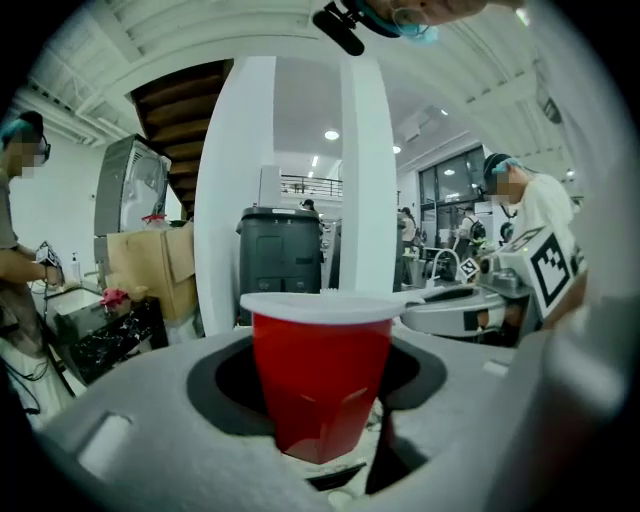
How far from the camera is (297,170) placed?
479.7 cm

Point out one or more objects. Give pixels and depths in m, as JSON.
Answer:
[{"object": "red cup", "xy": [321, 376], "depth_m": 0.062}]

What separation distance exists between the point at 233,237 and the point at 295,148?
473.1 cm

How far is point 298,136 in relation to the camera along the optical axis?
4244 mm

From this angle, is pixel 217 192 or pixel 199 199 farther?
pixel 217 192

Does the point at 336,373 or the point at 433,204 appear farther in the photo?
the point at 433,204

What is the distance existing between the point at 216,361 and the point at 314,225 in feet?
3.197

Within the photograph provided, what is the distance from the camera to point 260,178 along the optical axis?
194.1cm

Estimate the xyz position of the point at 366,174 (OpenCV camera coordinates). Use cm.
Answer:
(21.0, -36.7, 63.0)

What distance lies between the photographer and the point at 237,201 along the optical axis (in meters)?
1.146

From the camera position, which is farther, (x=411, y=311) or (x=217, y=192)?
(x=217, y=192)

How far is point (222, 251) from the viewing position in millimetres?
910

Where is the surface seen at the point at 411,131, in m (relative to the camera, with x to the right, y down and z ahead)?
(3.272, -4.440, 4.053)

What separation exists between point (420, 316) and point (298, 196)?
505.8 cm

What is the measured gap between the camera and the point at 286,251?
0.924m

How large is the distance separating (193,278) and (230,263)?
0.336 metres

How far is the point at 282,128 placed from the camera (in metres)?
3.980

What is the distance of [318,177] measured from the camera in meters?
4.893
